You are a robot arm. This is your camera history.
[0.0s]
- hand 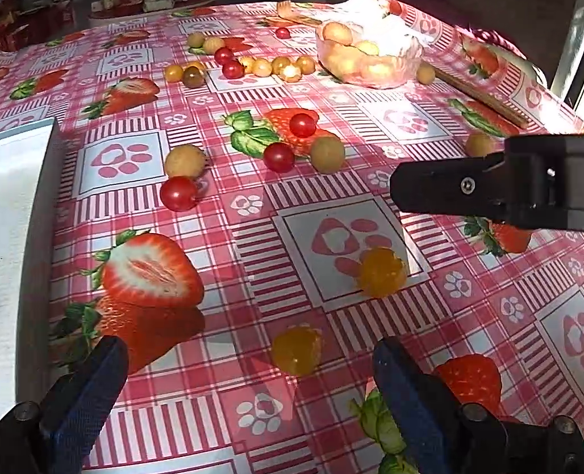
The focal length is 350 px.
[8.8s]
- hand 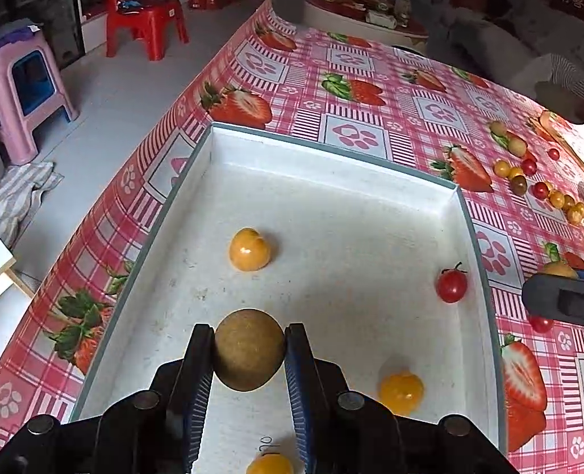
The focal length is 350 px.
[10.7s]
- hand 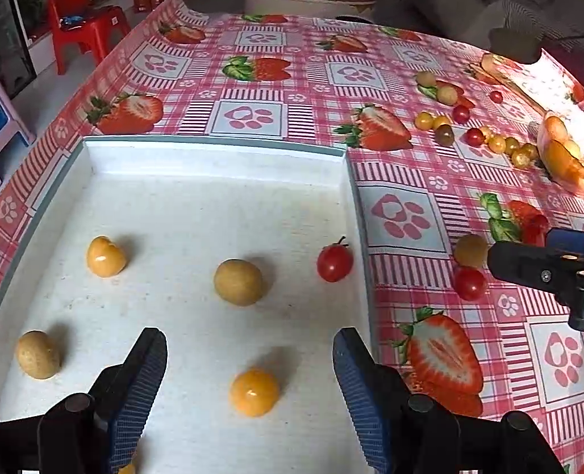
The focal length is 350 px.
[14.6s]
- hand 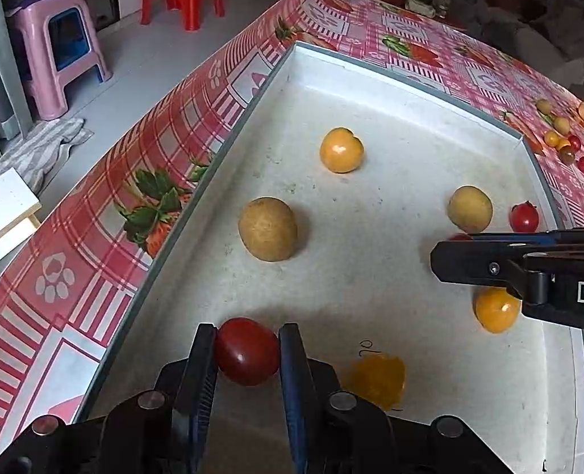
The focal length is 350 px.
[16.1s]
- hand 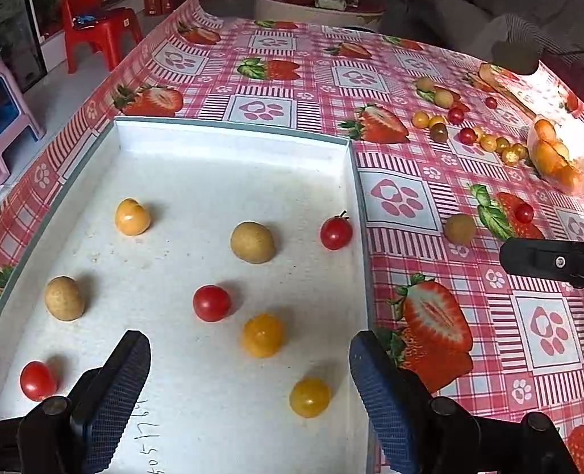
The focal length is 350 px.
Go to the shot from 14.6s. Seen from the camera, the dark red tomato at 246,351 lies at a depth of 10.7 cm.
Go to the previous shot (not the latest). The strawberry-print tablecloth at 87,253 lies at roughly 11.8 cm from the camera.
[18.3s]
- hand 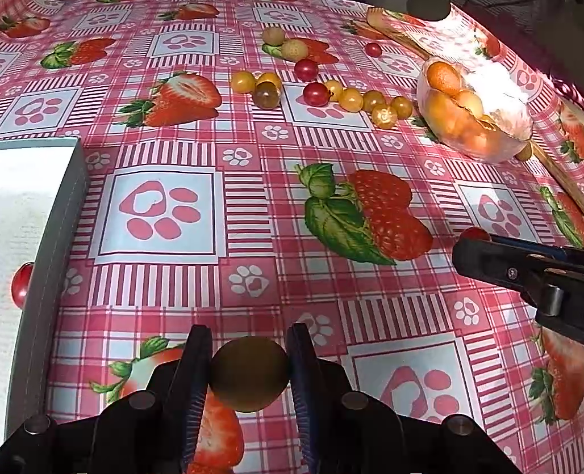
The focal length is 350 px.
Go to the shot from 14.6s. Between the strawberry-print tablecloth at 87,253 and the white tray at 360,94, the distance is 23.0 cm.
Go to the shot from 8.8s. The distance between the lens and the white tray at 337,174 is 27.7 cm.
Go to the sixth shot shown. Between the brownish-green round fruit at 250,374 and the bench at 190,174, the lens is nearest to the brownish-green round fruit.
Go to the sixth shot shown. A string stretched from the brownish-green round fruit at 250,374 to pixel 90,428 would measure 5.0 cm.
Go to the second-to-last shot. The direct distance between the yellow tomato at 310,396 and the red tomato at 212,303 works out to 7.3 cm.
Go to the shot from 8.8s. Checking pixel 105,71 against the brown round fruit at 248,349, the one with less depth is the brown round fruit at 248,349.
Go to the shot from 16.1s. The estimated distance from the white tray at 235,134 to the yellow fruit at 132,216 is 11.5 cm.
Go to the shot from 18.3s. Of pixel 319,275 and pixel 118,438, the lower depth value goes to pixel 118,438.
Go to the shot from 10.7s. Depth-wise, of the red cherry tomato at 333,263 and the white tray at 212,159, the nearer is the red cherry tomato.
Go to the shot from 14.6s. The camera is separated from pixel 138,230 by 14.2 cm.
